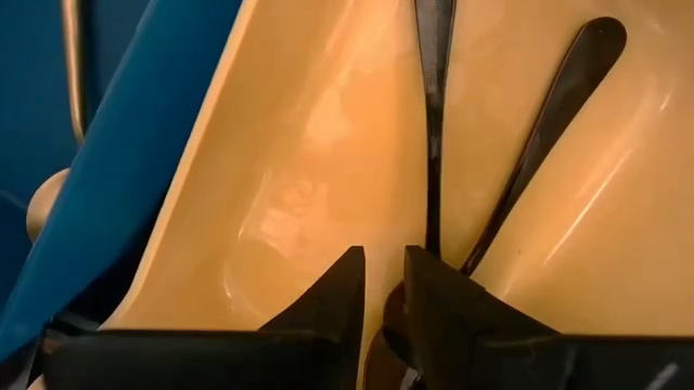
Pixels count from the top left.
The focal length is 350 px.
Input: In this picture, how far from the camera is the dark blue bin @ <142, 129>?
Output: ~88 mm
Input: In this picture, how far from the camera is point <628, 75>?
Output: ~118 mm
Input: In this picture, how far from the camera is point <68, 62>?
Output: ~129 mm
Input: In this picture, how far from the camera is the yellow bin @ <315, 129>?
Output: ~129 mm
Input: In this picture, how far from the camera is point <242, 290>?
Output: ~146 mm
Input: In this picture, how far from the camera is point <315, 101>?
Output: ~126 mm
